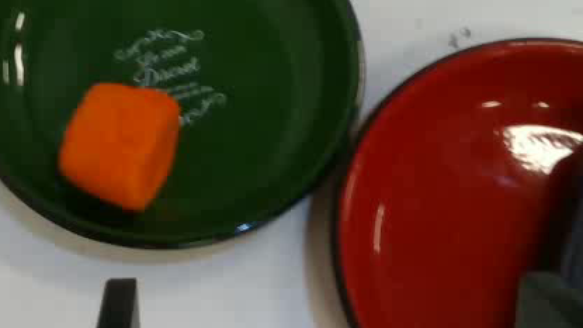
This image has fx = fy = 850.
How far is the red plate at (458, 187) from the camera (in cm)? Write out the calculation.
Real size ≈ 12.2 cm
Opposite edges: (342, 188), (556, 250)
Apparent size = √((556 − 342)² + (250 − 188)²) = 223 px
Depth = focal length × real size / apparent size = 850 × 12.2 / 223 = 46.5 cm
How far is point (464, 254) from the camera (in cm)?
45.4
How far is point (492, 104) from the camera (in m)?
0.482
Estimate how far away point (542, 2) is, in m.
0.517
